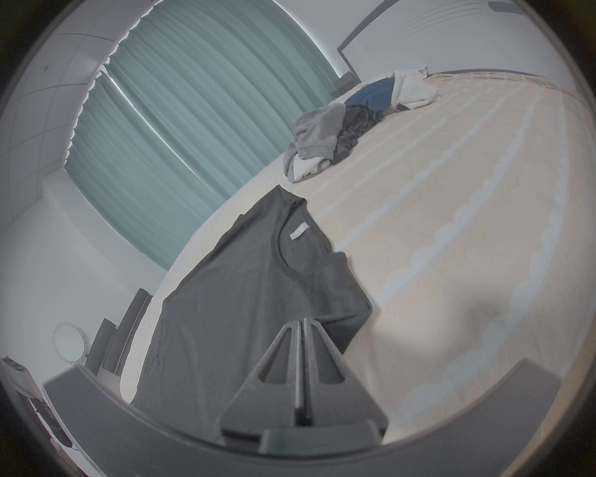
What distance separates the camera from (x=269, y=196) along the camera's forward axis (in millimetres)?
372

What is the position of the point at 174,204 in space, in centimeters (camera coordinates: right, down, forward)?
(-144.9, -40.0, 159.0)

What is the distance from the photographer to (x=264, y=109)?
1.231m

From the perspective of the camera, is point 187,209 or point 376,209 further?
point 187,209

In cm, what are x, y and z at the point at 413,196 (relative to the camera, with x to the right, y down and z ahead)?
(12.9, -4.7, 15.1)

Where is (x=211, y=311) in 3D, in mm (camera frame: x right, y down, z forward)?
(-146, 124, 239)

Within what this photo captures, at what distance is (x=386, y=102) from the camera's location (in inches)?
13.11

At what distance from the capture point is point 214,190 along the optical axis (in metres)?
1.588

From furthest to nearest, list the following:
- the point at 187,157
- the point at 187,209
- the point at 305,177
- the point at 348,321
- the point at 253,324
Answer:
the point at 187,209, the point at 187,157, the point at 305,177, the point at 253,324, the point at 348,321

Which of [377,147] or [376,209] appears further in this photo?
[377,147]

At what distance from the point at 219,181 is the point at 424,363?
73.30 inches

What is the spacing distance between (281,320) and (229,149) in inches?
66.68

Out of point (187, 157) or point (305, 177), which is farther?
point (187, 157)

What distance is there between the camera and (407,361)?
0.073 meters

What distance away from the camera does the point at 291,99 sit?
121.4cm

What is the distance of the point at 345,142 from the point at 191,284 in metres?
0.557

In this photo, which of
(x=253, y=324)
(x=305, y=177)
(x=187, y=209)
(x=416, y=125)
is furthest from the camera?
(x=187, y=209)

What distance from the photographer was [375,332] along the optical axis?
9.9 centimetres

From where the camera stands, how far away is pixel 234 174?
5.016 ft

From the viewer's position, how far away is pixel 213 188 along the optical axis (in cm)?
157.5

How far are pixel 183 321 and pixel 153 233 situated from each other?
2.253 metres

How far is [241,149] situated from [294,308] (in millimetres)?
1660

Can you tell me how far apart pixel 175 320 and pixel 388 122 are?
757 millimetres
